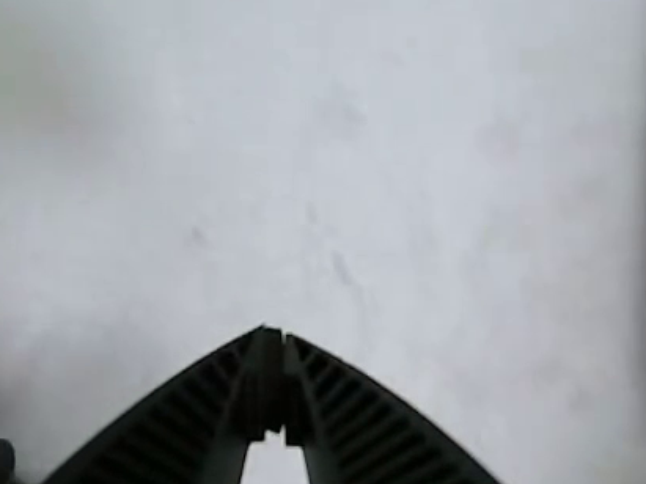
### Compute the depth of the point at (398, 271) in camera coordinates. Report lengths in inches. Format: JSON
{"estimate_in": 7.3}

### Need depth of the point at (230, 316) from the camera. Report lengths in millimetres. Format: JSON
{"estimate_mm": 192}

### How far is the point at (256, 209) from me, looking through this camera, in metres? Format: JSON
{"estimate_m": 0.179}

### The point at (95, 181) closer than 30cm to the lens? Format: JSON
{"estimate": true}

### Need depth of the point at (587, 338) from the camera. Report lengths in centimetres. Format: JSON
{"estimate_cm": 19.3}

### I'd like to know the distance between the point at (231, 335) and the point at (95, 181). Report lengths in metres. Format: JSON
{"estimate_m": 0.054}

